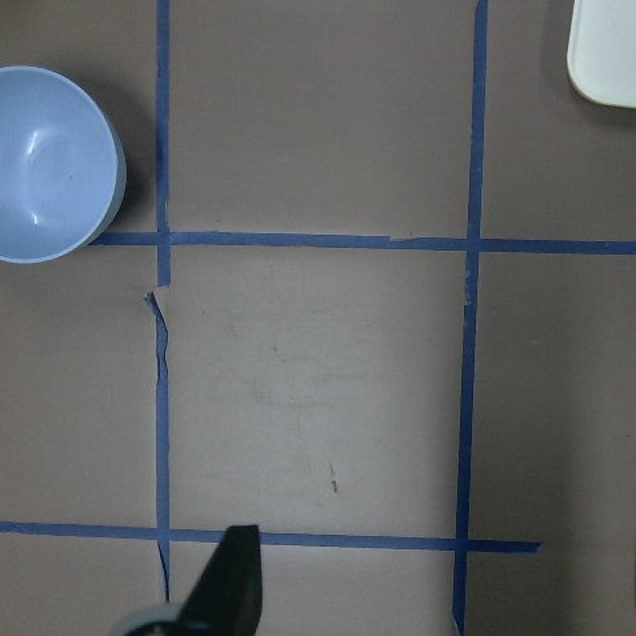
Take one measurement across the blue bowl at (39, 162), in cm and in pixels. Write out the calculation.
Real size: about 12.9 cm
Edge pixels: (45, 260), (46, 70)
Apparent size = sqrt((46 - 45)^2 + (260 - 70)^2) = 190 px
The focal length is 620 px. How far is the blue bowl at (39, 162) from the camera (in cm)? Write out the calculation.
Depth = focal length * real size / apparent size = 620 * 12.9 / 190 = 42.1 cm
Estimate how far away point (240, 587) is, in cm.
12.8
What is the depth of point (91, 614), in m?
0.503
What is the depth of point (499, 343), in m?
0.479
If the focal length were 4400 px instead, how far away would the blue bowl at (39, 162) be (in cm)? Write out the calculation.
Depth = focal length * real size / apparent size = 4400 * 12.9 / 190 = 298.7 cm
